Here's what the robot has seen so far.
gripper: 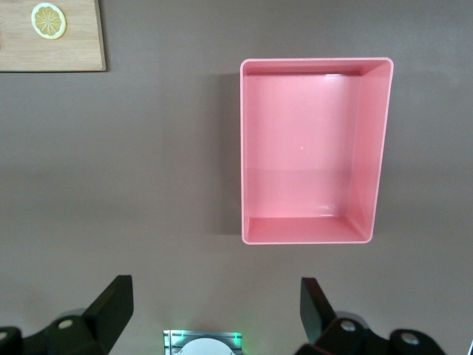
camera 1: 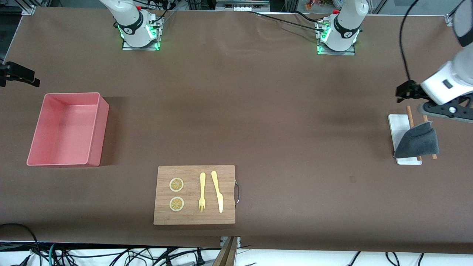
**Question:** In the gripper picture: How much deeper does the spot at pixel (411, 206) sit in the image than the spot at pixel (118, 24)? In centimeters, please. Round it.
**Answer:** 9

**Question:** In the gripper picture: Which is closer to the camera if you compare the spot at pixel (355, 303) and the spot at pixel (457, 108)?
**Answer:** spot at pixel (457, 108)

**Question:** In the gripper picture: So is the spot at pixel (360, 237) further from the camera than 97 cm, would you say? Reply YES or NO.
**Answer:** NO

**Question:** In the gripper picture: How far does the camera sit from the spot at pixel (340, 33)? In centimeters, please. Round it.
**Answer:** 52

